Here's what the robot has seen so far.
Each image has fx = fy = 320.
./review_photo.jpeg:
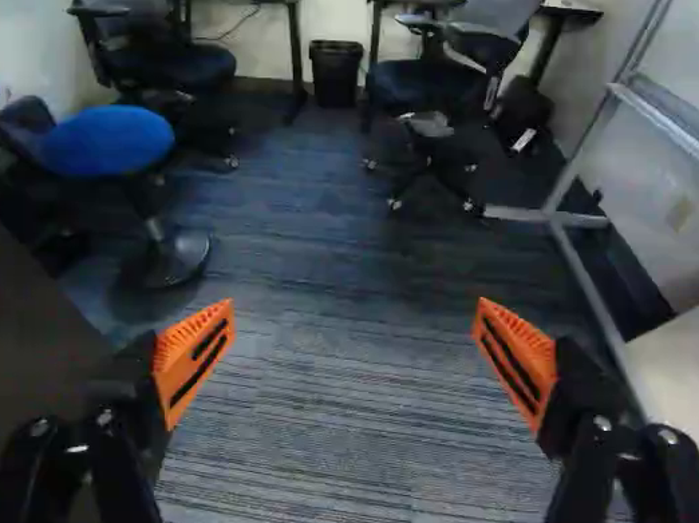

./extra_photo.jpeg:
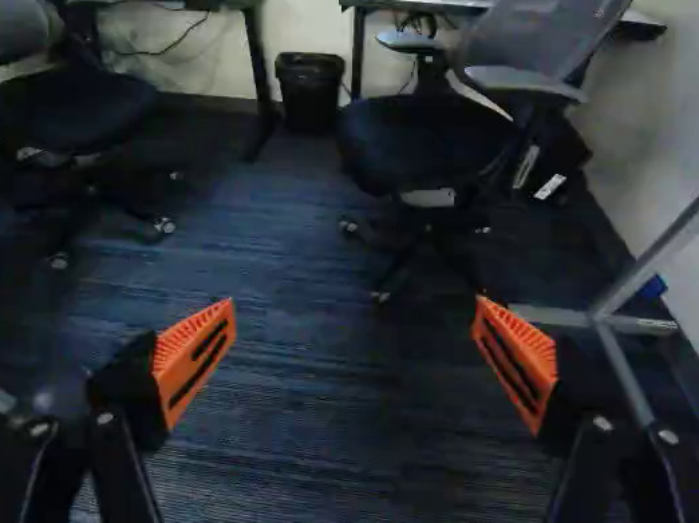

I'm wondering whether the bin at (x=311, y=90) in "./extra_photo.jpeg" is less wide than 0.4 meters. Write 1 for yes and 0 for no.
1
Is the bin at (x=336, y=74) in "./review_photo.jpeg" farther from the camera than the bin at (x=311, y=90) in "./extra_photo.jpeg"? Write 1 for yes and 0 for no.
1
